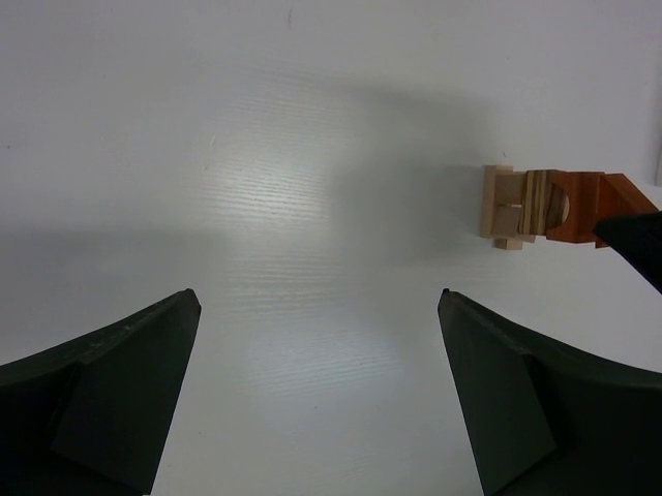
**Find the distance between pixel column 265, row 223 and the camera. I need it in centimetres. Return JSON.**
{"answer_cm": 32.4}

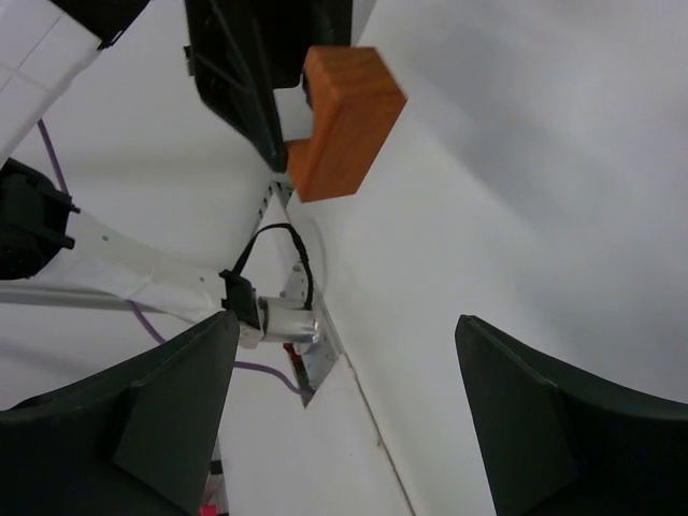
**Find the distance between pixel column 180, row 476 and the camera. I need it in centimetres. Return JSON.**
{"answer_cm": 9.9}

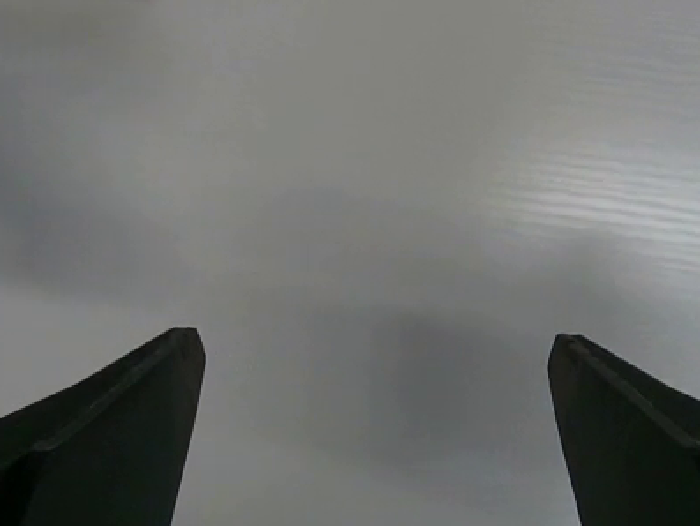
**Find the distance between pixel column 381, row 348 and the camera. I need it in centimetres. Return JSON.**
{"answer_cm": 32.6}

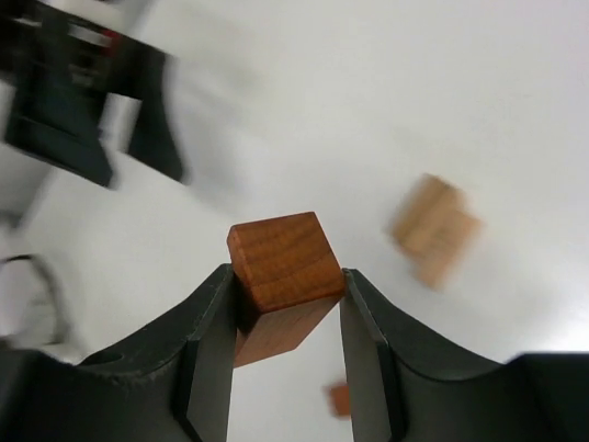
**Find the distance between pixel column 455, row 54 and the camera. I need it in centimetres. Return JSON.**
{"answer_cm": 43.0}

